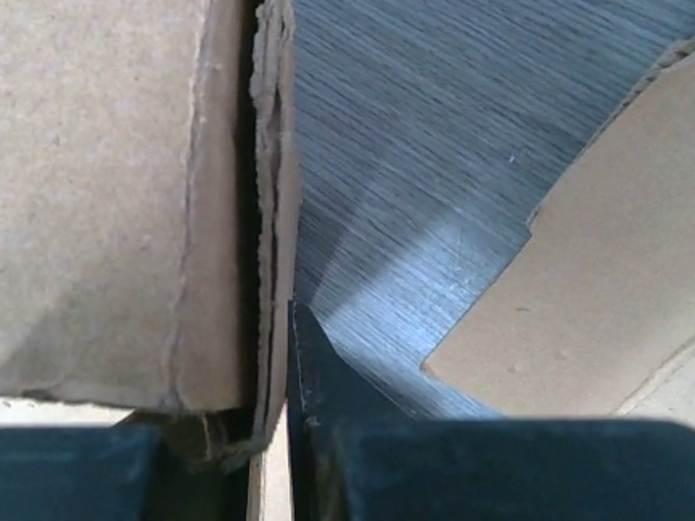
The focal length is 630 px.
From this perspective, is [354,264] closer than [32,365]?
No

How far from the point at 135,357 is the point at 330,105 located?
167 mm

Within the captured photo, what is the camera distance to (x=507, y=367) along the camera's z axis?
20.3 cm

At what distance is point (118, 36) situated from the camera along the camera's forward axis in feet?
0.257

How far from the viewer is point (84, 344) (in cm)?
7.1

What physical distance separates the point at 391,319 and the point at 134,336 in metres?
0.167

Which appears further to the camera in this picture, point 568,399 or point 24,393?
point 568,399

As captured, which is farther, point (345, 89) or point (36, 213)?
point (345, 89)

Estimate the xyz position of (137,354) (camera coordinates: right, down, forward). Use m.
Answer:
(-0.024, 0.011, 0.071)

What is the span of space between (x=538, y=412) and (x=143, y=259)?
0.168 meters

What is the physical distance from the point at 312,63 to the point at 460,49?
0.171ft

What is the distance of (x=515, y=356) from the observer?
0.659 feet

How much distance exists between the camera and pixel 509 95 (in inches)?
7.82

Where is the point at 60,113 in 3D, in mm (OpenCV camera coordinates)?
(-37, -19, 76)

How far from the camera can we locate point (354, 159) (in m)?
0.224

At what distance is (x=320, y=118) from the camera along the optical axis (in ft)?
0.739

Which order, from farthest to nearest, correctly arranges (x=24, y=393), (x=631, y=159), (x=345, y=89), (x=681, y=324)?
(x=345, y=89)
(x=681, y=324)
(x=631, y=159)
(x=24, y=393)

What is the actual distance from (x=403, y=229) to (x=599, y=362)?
74mm

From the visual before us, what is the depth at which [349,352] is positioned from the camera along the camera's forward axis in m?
0.244

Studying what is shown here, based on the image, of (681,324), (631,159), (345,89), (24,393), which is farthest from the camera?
(345,89)

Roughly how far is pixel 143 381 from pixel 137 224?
0.062 feet

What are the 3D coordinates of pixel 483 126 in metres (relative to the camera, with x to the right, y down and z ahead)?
(0.043, -0.043, 0.204)

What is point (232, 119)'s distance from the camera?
0.088m
